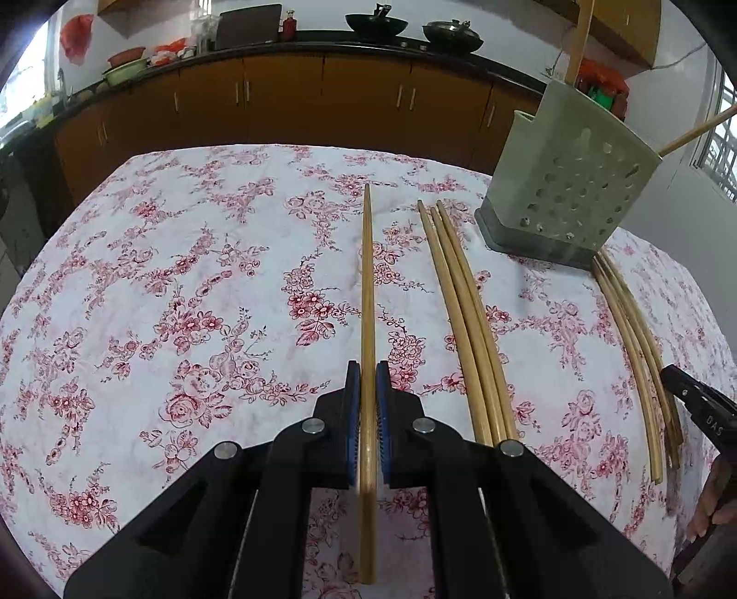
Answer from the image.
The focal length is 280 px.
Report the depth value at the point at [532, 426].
12 cm
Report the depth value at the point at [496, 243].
21 cm
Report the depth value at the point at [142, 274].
15 cm
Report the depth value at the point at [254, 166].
25 cm
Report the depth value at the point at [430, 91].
101 cm
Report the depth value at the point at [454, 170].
30 cm
